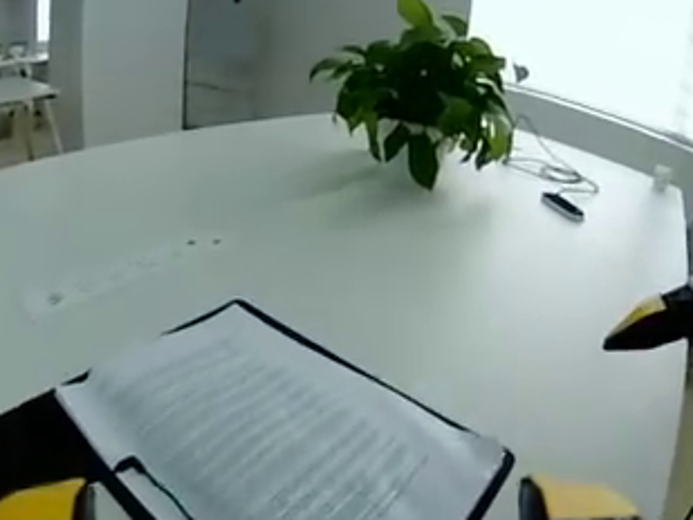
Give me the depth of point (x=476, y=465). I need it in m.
Approx. 0.317 meters

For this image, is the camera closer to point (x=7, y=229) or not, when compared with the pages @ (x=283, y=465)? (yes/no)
No

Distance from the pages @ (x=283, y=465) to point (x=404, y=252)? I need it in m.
Approx. 0.403 meters

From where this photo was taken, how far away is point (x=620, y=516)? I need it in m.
Approx. 0.075 meters

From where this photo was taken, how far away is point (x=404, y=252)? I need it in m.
Approx. 0.658 meters

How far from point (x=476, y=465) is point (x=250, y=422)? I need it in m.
Approx. 0.174 meters

